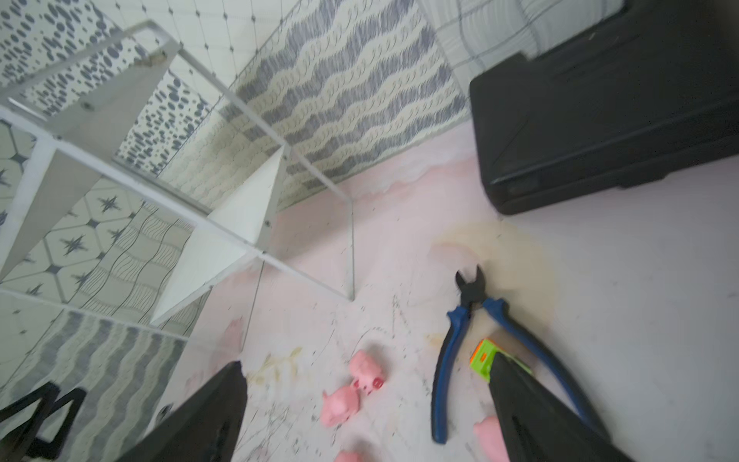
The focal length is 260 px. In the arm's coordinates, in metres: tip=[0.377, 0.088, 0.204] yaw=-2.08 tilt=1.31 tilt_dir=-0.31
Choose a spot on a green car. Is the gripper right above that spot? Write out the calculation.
Green car: at (482, 358)
Spot straight below the gripper: (506, 441)
Gap right in the picture ≈ 0.007 m, ignoring height (the point only appears left of the landing spot because of the viewpoint)
Gap up in the picture ≈ 0.046 m
Picture right, in the arm's axes = (cos(yaw), sin(yaw)) = (cos(-2.08), sin(-2.08)) = (-0.487, -0.873)
Picture up, in the arm's axes = (-sin(yaw), cos(yaw)) = (0.873, -0.487)
Move = gap right × picture right + gap up × picture up = 0.007 × (-0.487, -0.873) + 0.046 × (0.873, -0.487) = (0.037, -0.029) m
Goal = tip + move = (0.377, 0.088) + (0.037, -0.029) = (0.414, 0.059) m
Length of the move = √(0.037² + (-0.029)²) = 0.047 m
Lined up (within 0.02 m)? 0.047 ≥ 0.02, so no
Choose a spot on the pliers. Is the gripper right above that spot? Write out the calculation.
Pliers: at (468, 297)
Spot straight below the gripper: (506, 441)
Gap right in the picture ≈ 0.006 m, ignoring height (the point only appears left of the landing spot because of the viewpoint)
Gap up in the picture ≈ 0.104 m
Picture right, in the arm's axes = (cos(yaw), sin(yaw)) = (cos(-2.08), sin(-2.08)) = (-0.487, -0.873)
Picture up, in the arm's axes = (-sin(yaw), cos(yaw)) = (0.873, -0.487)
Move = gap right × picture right + gap up × picture up = 0.006 × (-0.487, -0.873) + 0.104 × (0.873, -0.487) = (0.088, -0.056) m
Goal = tip + move = (0.377, 0.088) + (0.088, -0.056) = (0.465, 0.032) m
Length of the move = √(0.088² + (-0.056)²) = 0.104 m
Lined up (within 0.02 m)? 0.104 ≥ 0.02, so no
